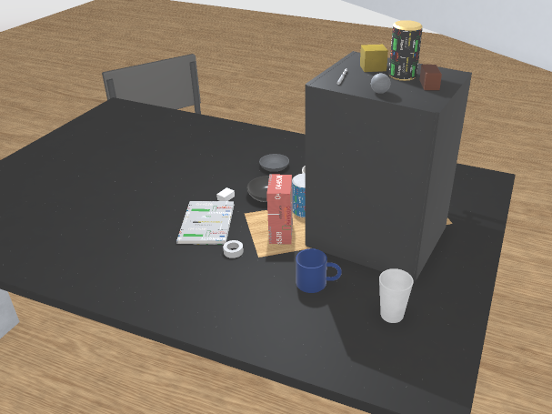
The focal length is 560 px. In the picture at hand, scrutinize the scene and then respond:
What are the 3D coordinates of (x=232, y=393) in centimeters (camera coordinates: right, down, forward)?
(-15.6, 67.5, 205.9)

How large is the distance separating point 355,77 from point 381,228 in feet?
1.20

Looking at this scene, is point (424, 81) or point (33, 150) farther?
point (33, 150)

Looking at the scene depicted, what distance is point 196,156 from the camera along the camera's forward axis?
6.360ft

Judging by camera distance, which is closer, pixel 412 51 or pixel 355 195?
pixel 412 51

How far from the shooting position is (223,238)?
5.023ft

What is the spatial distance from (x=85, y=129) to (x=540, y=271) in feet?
6.79

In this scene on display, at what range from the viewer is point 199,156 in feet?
6.36

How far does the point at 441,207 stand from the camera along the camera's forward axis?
1419 mm

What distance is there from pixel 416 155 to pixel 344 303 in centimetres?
39.4

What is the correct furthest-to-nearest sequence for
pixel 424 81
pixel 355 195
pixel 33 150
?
pixel 33 150 → pixel 355 195 → pixel 424 81

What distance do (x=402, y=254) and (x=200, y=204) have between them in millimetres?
633

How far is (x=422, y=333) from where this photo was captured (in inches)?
48.67

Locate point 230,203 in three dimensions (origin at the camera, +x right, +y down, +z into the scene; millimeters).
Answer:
(-134, -11, 1673)

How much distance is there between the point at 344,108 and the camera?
4.039ft

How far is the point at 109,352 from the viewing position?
7.371 ft

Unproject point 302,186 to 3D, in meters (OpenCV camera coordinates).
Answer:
(0.074, -0.056, 1.560)

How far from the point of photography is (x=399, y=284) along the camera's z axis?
4.167 feet

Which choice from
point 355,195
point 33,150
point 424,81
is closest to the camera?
point 424,81

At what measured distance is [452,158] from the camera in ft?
4.51

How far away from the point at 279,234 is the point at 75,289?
1.706 feet

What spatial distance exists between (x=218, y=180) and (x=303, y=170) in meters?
0.29
